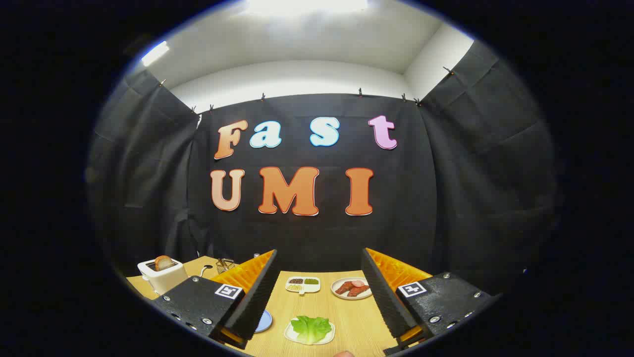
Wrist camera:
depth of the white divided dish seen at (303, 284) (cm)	61.5
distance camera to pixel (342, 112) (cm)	115.1
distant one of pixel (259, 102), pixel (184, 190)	pixel (259, 102)
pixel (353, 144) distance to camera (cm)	105.1
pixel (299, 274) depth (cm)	75.4
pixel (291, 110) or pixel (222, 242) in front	pixel (222, 242)
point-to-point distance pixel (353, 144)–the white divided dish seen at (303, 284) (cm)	99.1
